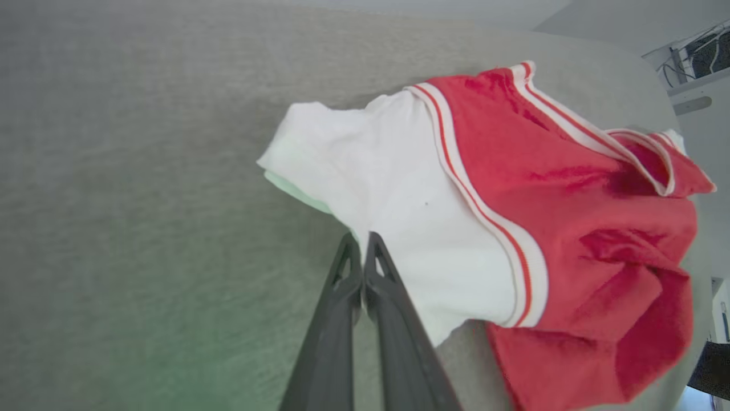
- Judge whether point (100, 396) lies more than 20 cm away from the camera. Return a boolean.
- false
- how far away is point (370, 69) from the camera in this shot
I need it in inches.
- 7.6 in
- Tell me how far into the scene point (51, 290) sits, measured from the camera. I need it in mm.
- 101 mm
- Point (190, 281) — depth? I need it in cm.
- 12.2 cm
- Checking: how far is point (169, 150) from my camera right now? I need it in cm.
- 12.9 cm
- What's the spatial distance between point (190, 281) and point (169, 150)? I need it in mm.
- 61 mm
